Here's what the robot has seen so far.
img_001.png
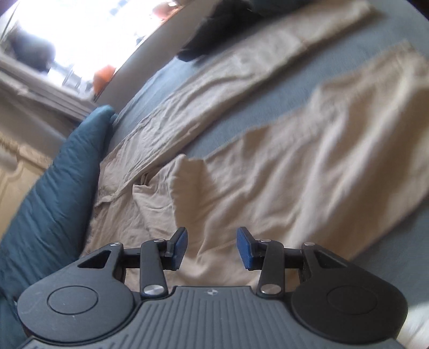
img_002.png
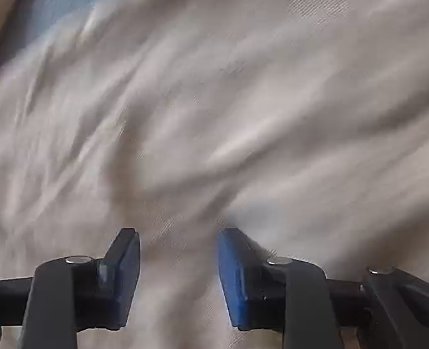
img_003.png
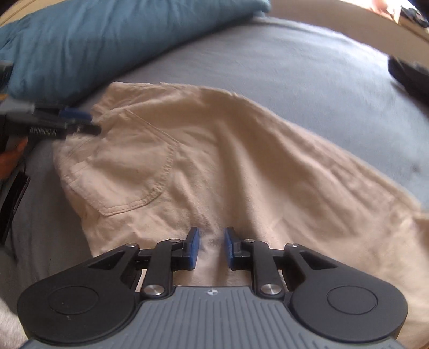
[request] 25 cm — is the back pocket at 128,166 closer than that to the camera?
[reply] yes
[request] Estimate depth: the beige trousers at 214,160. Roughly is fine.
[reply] The depth is 18 cm.
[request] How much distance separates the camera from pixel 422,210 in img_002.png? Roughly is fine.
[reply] Looks like 11 cm.
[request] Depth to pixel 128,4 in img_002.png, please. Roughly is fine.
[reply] I'd say 16 cm.
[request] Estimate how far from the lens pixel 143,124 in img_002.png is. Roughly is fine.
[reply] 16 cm or so.
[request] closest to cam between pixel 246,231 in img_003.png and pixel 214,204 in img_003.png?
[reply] Pixel 246,231 in img_003.png, by the look of it.
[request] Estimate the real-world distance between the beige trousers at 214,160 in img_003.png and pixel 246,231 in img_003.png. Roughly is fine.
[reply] Somewhere around 7 cm.
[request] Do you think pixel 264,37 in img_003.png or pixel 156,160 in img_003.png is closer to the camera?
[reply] Pixel 156,160 in img_003.png is closer to the camera.
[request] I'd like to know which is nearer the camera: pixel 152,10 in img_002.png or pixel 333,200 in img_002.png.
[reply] Pixel 333,200 in img_002.png, by the look of it.
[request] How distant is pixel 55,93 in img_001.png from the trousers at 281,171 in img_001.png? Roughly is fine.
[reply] Close to 169 cm.
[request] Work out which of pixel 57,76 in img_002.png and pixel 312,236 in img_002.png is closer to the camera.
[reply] Pixel 312,236 in img_002.png is nearer the lens.
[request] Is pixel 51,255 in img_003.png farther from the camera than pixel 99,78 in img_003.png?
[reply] no
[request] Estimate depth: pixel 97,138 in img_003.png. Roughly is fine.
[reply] Estimated at 24 cm.
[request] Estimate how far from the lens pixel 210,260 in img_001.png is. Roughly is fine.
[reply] Somewhere near 22 cm.
